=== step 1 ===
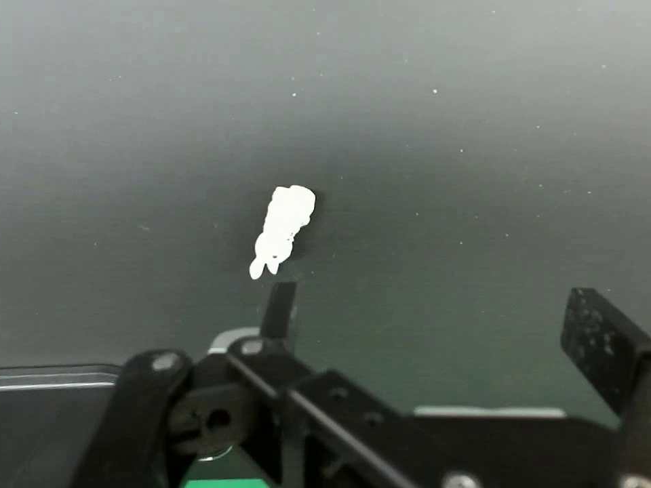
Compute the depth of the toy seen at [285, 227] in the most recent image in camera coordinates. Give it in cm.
47.6 cm
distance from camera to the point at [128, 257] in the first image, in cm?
50.2 cm
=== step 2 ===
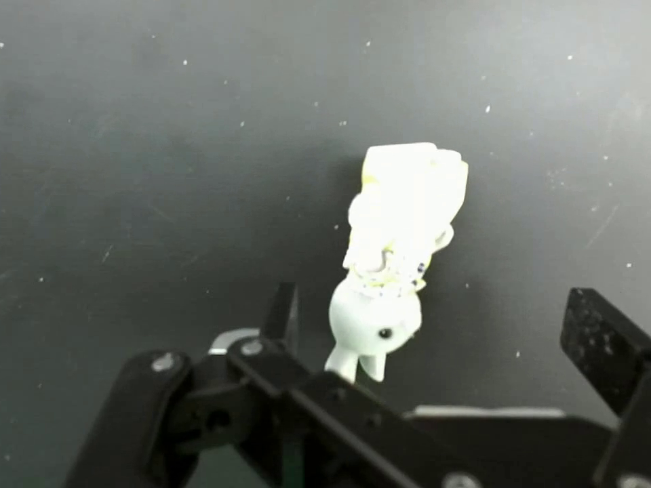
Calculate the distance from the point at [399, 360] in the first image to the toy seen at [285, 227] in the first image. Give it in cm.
21.7 cm
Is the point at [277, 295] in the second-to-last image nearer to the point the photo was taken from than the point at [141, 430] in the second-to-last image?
no
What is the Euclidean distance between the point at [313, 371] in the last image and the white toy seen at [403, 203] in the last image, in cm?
9.2 cm
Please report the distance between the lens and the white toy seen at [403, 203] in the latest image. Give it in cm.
16.3 cm
